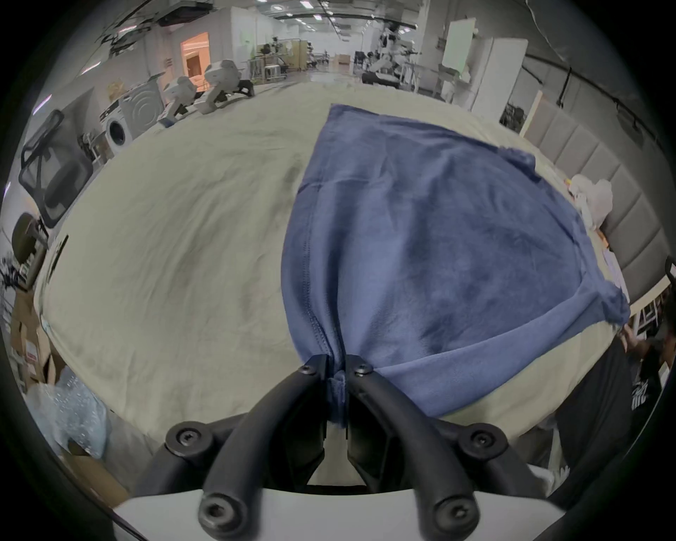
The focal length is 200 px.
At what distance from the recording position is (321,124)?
0.277 meters

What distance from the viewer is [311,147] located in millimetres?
225

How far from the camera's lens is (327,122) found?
0.901 ft

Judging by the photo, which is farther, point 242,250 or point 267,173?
point 267,173

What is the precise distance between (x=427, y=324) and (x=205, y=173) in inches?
11.66

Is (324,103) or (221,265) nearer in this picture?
(221,265)

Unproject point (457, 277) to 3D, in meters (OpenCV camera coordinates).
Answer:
(0.111, 0.006, 0.164)

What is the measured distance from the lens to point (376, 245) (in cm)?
17.0

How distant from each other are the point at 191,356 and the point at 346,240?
155 mm

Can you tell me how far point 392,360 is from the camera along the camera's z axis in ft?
0.436

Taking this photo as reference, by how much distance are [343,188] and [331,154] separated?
0.082 m

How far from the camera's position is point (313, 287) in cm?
14.7

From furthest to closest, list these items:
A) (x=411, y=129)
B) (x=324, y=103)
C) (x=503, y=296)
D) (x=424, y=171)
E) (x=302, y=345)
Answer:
(x=324, y=103) > (x=411, y=129) > (x=424, y=171) > (x=503, y=296) > (x=302, y=345)

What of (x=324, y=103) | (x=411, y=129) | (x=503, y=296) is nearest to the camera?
(x=503, y=296)

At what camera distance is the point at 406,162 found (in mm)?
241

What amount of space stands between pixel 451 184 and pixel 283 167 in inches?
8.57

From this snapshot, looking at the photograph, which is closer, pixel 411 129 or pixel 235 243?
pixel 235 243

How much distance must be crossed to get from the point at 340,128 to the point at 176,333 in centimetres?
32.7

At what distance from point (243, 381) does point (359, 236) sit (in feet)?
0.482

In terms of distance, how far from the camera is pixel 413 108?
420mm

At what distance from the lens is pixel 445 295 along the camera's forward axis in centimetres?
15.5

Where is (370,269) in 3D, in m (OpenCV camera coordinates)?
(0.026, -0.001, 0.160)

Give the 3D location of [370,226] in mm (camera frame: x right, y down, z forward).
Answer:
(29, -41, 180)
